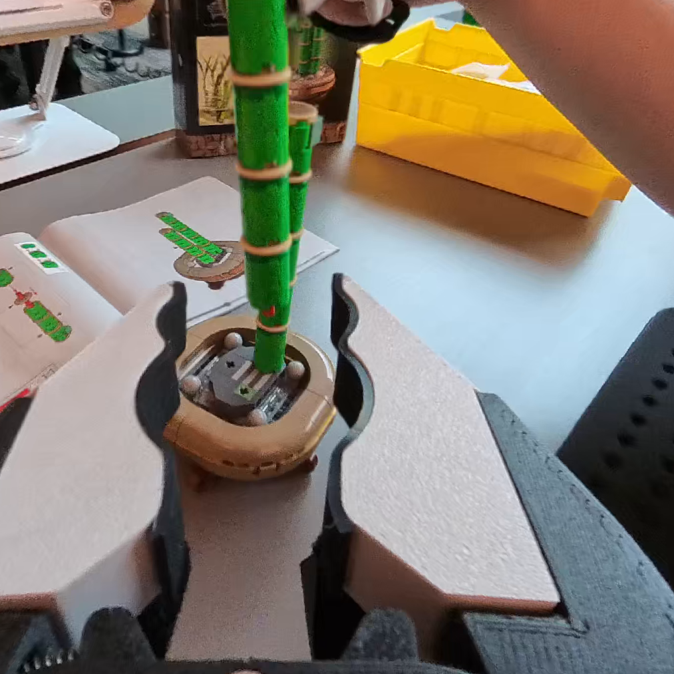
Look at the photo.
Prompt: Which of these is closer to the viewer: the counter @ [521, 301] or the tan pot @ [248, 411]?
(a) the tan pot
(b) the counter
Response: a

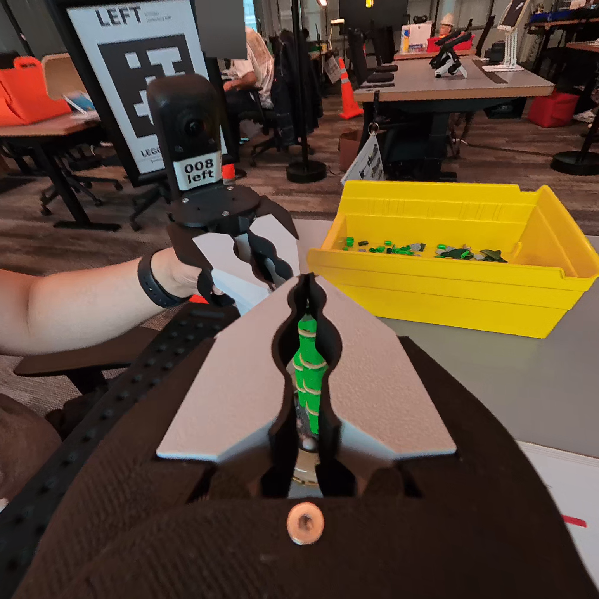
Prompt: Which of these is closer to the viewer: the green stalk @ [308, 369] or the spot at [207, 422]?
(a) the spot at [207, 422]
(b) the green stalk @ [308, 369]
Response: a

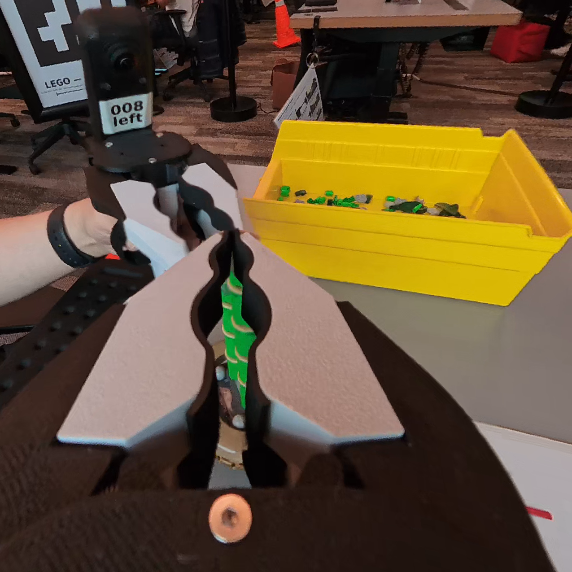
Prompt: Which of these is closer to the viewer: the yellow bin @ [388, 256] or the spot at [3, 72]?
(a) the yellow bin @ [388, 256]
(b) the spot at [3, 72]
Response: a

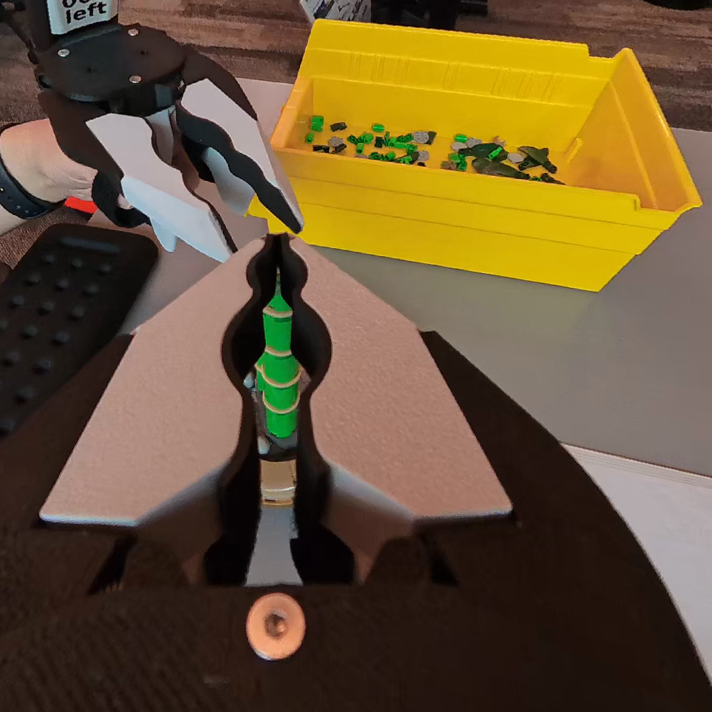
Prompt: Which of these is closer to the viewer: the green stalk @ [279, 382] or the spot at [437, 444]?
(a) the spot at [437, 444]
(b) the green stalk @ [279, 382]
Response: a

